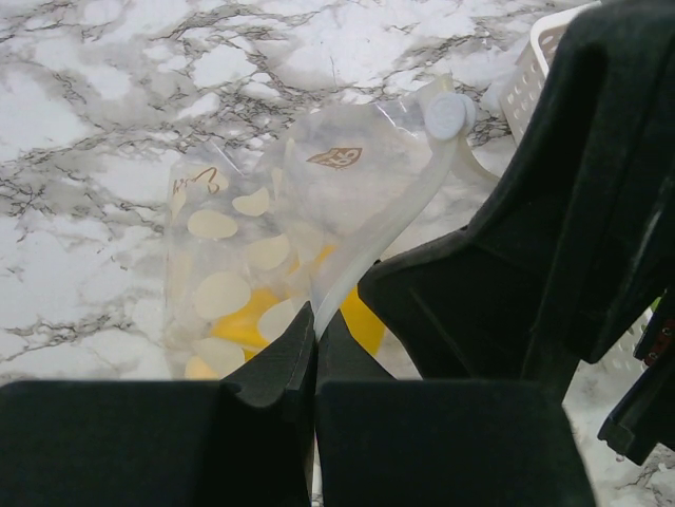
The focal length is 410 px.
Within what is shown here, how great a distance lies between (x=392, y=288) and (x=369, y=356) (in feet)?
0.139

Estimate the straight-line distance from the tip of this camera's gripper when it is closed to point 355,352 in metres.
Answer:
0.054

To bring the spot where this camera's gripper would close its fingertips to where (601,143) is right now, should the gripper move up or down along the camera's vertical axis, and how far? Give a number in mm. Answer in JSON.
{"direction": "up", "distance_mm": 35}

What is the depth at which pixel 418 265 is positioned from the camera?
0.116 m

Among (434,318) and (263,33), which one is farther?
(263,33)

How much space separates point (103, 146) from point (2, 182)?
0.090 m

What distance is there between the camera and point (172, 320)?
1.105 feet

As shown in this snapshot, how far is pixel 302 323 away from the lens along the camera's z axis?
119 mm

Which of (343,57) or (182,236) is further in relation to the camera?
(343,57)

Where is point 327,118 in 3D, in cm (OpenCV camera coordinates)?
(-1.2, -12.5, 36.9)

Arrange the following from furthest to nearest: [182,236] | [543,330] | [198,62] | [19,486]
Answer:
[198,62]
[182,236]
[543,330]
[19,486]

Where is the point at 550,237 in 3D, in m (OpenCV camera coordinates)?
(0.039, -0.004, 0.077)

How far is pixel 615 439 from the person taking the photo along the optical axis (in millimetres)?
96

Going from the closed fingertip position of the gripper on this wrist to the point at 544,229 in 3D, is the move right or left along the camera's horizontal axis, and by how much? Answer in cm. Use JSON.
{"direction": "right", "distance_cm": 4.5}

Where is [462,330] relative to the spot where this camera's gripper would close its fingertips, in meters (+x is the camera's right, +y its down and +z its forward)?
(0.040, 0.000, -0.037)

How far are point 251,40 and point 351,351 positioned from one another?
37.4 centimetres

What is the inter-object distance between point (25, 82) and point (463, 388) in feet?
1.565

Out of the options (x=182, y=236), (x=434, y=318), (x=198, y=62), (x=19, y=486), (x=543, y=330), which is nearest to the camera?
(x=19, y=486)

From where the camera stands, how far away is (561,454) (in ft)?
0.098

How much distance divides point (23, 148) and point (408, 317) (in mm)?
394

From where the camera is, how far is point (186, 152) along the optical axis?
14.33 inches

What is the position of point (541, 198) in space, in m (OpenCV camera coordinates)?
(0.036, -0.011, 0.073)

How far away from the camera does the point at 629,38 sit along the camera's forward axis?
0.050 meters

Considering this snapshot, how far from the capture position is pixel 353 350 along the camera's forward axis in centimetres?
9.7

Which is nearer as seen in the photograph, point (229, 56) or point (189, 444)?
point (189, 444)

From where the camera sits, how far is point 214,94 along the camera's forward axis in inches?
14.70

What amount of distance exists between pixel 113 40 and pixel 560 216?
43.9 cm
